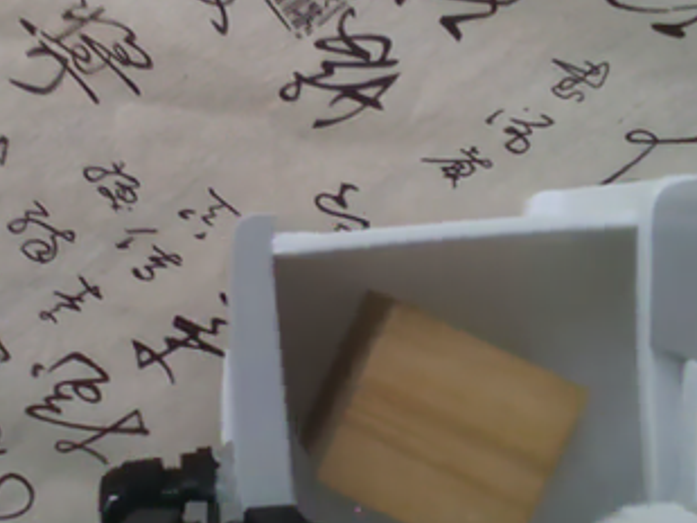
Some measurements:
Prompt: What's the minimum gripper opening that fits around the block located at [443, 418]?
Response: 69 mm

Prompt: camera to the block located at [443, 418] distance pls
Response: 292 mm

